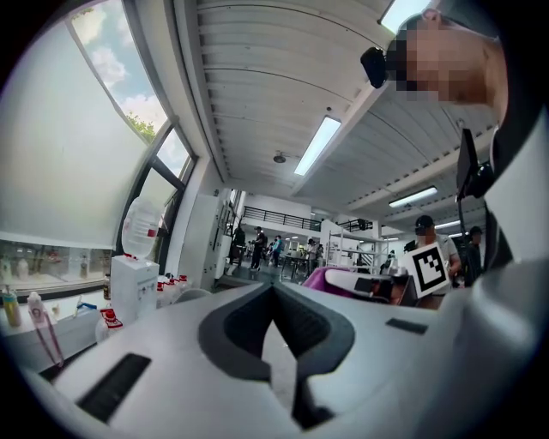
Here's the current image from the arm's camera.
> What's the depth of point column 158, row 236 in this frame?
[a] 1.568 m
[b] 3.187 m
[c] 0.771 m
[a] 1.568 m
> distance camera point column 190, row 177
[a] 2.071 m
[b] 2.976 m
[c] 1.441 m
[a] 2.071 m
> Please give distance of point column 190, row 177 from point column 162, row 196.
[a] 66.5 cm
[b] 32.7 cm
[a] 66.5 cm
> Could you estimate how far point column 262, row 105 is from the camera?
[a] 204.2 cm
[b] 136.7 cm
[b] 136.7 cm
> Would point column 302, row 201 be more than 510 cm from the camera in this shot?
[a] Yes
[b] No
[b] No
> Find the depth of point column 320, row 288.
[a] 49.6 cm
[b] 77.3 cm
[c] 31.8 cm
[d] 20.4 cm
[d] 20.4 cm
